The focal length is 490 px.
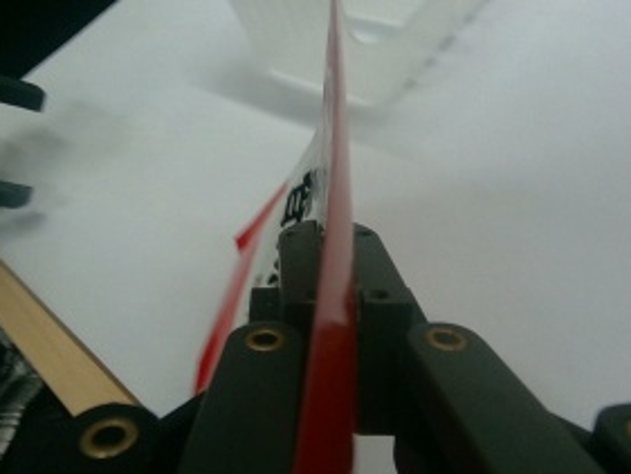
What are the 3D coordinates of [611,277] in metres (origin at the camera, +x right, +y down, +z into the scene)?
(0.133, 0.018, 0.229)

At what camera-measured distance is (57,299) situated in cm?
30.6

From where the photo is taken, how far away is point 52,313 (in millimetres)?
304

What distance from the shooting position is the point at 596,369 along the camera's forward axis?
0.688 ft

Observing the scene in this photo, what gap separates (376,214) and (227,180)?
108mm

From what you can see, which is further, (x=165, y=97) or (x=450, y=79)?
(x=165, y=97)

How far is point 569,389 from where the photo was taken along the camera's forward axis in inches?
8.19

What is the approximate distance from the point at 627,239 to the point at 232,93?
0.281 m

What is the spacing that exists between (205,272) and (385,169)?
12.5 centimetres

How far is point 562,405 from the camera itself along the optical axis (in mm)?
205

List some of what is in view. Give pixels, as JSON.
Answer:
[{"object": "thin film", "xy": [324, 335]}]

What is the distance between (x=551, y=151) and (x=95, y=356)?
0.282 metres

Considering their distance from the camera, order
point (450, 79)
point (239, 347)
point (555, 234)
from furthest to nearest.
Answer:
point (450, 79) → point (555, 234) → point (239, 347)

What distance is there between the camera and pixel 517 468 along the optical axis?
0.050 m

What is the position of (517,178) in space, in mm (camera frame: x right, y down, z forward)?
(108, -32, 271)

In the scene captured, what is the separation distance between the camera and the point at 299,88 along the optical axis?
1.190 ft

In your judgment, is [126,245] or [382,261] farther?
[126,245]

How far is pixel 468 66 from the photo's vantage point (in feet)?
1.078
